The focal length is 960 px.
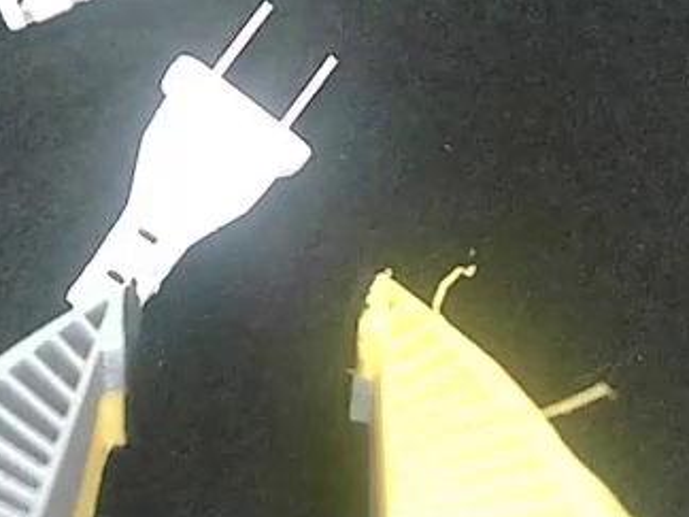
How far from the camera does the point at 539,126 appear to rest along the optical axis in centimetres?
17.1

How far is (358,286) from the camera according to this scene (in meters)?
0.158

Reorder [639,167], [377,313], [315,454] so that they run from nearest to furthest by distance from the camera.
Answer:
1. [377,313]
2. [315,454]
3. [639,167]

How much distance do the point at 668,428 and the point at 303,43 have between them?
9.2 centimetres

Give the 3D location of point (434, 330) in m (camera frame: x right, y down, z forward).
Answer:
(0.011, 0.009, 0.122)

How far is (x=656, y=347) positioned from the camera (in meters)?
0.178

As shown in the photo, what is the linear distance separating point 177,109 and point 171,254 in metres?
0.021

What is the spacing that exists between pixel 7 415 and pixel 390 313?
0.050 meters

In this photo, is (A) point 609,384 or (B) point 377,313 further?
(A) point 609,384

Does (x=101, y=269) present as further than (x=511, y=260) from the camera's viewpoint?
No

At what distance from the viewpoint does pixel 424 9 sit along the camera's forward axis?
16.4cm

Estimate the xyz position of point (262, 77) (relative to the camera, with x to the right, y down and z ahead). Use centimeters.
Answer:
(-1.3, -2.9, 15.3)

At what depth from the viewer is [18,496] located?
3.52 inches

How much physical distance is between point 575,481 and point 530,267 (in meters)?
0.077

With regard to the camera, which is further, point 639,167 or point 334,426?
point 639,167

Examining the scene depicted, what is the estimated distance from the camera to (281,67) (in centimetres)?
15.4

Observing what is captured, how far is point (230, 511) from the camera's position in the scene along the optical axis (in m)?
0.150

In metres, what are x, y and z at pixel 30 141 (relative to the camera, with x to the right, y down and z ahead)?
(-0.047, -0.017, 0.140)

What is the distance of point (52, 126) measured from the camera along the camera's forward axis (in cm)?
14.1

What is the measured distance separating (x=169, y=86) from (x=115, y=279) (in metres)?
0.029

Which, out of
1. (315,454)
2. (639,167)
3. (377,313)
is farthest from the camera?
(639,167)

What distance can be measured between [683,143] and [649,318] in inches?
1.26

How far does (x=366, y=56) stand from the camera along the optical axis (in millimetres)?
160
